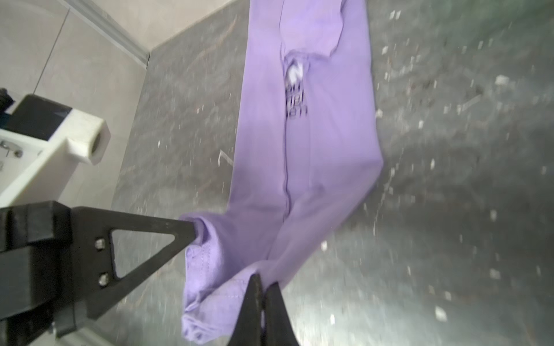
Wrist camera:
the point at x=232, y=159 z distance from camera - 33.7cm
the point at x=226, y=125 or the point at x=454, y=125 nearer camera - The point at x=454, y=125
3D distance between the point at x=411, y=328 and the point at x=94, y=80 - 81.6cm
